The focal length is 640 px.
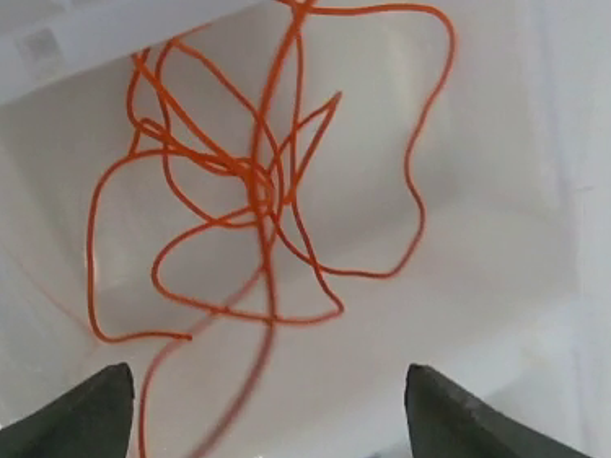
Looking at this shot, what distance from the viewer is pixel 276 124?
0.219 meters

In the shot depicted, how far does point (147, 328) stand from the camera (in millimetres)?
222

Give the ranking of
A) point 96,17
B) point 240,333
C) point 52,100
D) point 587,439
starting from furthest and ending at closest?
1. point 587,439
2. point 240,333
3. point 52,100
4. point 96,17

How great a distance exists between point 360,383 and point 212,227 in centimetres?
7.8

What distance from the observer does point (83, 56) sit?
125mm

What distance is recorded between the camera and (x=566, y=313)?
19.0 cm

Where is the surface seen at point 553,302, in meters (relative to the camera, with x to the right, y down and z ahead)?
(0.072, 0.021, 0.187)

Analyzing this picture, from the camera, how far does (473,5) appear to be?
0.760 ft

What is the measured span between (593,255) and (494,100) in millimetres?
97

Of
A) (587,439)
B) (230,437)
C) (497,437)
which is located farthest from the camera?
(587,439)

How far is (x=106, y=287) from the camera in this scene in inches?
8.39

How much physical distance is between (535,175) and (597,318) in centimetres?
9.0

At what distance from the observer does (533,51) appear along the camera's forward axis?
0.247 m

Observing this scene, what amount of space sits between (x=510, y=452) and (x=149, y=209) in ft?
0.495

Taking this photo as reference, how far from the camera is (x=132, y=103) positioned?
0.200 m

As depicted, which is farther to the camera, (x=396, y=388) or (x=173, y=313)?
(x=173, y=313)

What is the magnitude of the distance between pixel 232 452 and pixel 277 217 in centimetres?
9.0

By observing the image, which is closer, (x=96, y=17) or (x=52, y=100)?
(x=96, y=17)

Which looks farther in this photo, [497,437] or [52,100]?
[52,100]

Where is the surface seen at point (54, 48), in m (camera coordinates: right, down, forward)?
(-0.047, -0.034, 0.122)

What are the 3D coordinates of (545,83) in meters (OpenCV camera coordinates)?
(0.091, -0.054, 0.254)

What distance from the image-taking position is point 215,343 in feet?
0.710

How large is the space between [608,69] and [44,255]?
0.224 metres
